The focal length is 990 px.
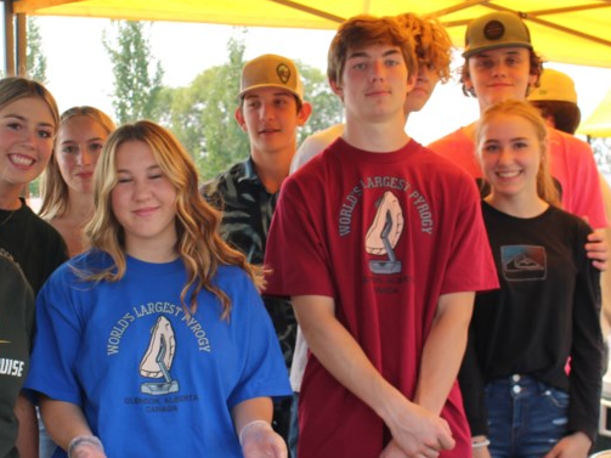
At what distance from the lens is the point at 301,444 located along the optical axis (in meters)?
2.22

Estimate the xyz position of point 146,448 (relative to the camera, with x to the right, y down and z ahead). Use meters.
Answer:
(-0.30, 0.41, 1.82)

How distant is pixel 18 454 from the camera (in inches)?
72.3

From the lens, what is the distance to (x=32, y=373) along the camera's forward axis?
1877mm

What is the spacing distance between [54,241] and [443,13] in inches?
127

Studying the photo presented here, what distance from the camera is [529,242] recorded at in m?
2.61

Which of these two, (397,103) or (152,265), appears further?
(397,103)

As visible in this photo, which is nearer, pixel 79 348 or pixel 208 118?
pixel 79 348

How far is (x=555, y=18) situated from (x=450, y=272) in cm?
342

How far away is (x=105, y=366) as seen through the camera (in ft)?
6.11

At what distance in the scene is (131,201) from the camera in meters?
1.99

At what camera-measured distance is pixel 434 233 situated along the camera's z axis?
2305 mm

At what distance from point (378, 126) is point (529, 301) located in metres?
0.62

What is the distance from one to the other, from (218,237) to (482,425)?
86cm

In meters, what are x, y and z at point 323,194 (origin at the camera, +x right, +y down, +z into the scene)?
(0.04, -0.08, 2.31)

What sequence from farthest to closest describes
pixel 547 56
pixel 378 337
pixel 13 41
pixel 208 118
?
1. pixel 208 118
2. pixel 547 56
3. pixel 13 41
4. pixel 378 337

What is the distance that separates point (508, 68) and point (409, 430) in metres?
1.45

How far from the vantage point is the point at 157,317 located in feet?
6.26

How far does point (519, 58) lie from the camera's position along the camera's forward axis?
3.16 metres

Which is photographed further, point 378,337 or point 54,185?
point 54,185

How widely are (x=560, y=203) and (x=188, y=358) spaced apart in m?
1.44

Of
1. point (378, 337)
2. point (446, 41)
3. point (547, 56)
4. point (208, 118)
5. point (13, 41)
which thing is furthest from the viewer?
point (208, 118)

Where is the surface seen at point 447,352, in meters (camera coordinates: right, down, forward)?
(0.31, 0.28, 2.23)
